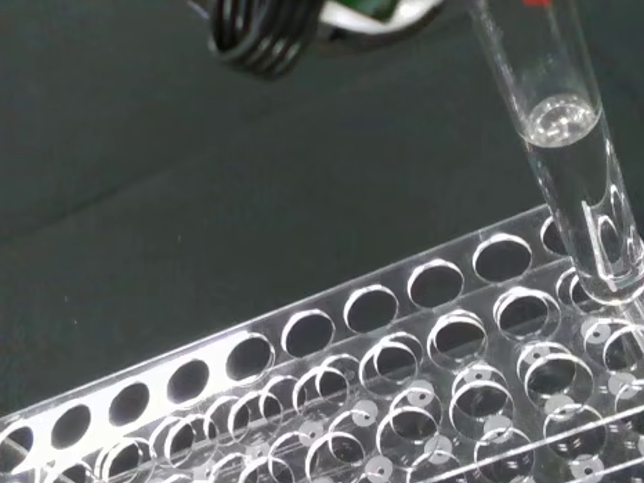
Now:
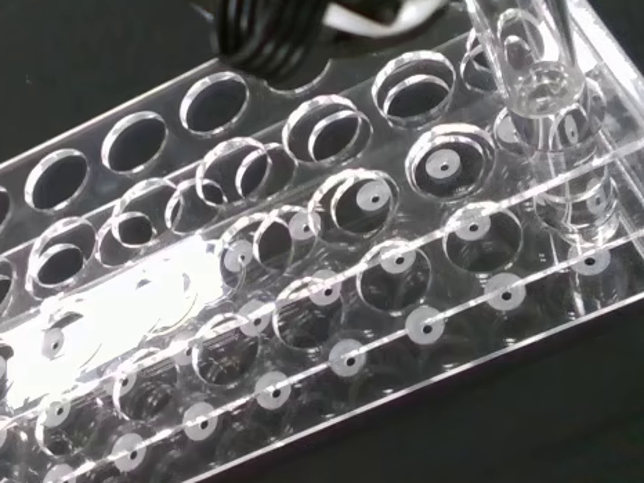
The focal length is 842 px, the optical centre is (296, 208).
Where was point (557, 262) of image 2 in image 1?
[632, 456]
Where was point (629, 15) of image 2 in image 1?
out of view
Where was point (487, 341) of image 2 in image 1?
out of view
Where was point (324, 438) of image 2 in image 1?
out of view
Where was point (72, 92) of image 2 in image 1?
[220, 256]
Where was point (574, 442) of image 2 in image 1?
out of view
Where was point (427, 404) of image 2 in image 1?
out of view
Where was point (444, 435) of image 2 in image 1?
out of view
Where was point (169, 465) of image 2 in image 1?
out of view
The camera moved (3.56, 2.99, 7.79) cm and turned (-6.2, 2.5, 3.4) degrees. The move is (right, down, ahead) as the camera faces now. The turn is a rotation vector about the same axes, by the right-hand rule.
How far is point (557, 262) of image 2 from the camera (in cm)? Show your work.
In image 1: (632, 456)
Lens distortion: small
Without the rotation = (632, 456) rotated by (6.2, -2.5, -3.4) degrees = (594, 338)
Shift in y = 338 - 262 = 76 px
Pixels from centre = 338 - 208 = 130 px
Depth = (focal length · move down - pixels from centre · move ahead) / shift = (842 · 2.99 - 130 · 7.79) / 76 = (2517.58 - 1012.7) / 76 = 1504.88 / 76 = 19.8 cm
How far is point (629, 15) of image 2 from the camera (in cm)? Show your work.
In image 1: out of view, so can't triangulate
Depth by eye ≈ 27.3 cm
